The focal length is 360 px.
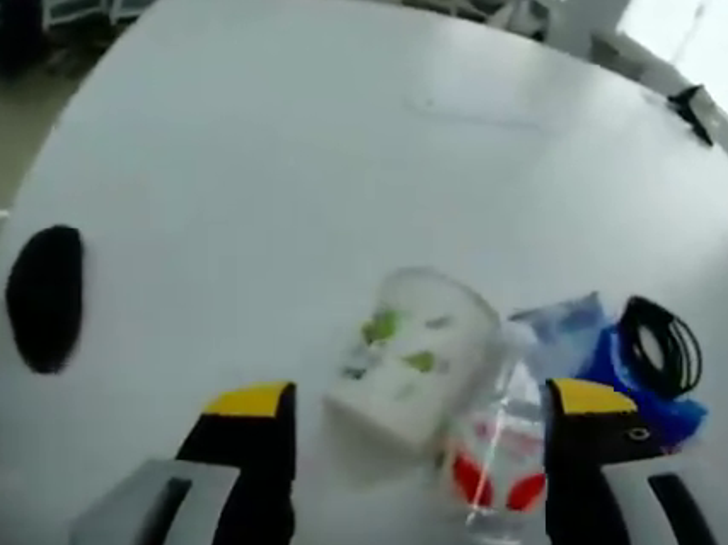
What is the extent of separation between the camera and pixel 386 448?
185 millimetres

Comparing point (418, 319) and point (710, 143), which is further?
point (710, 143)

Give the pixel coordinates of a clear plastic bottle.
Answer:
(493, 476)

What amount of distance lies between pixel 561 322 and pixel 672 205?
457mm

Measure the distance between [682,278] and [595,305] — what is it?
236mm

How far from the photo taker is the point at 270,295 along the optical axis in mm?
228

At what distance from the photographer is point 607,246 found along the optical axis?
32.7 cm

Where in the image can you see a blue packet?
(626,385)

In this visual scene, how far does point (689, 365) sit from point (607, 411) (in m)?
0.286

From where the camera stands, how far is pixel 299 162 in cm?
30.6

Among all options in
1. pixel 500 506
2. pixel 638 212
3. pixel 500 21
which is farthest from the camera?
pixel 500 21

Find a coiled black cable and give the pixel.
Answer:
(662,344)

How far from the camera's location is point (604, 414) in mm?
73

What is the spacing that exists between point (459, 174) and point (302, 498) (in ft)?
1.020

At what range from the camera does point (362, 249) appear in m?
0.264

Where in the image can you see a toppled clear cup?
(406, 361)

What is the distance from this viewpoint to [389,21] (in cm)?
63.7

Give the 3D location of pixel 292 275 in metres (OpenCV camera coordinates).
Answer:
(-0.048, 0.002, 0.240)

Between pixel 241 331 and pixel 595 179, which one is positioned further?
pixel 595 179

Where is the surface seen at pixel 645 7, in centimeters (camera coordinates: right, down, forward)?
(199.6, -190.5, 149.1)

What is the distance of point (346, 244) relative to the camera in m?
0.264

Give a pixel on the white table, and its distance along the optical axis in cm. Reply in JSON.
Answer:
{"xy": [290, 143], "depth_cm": 32.0}
